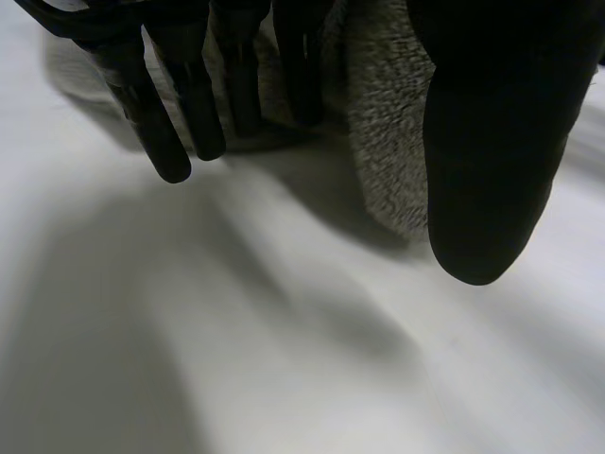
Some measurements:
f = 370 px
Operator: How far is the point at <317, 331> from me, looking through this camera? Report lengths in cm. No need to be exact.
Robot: About 23 centimeters from the camera.
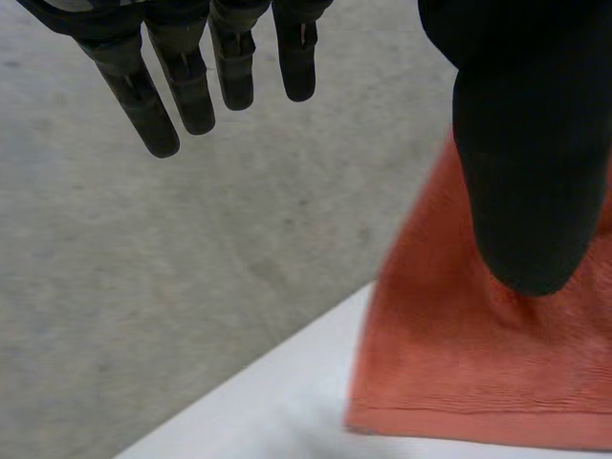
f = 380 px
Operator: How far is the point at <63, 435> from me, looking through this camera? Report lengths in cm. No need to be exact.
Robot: About 44 centimeters from the camera.
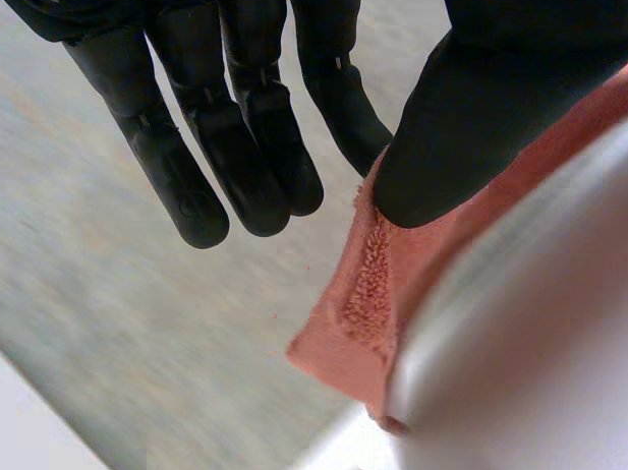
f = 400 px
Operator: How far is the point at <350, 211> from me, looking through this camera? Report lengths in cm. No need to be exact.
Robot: About 57 centimeters from the camera.
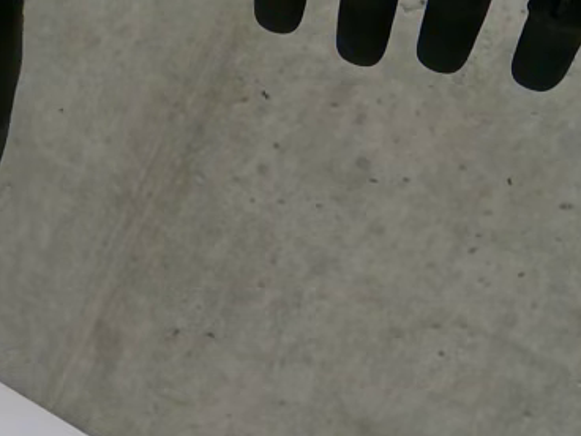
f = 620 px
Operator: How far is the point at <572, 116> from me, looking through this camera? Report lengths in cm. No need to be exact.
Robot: About 62 centimeters from the camera.
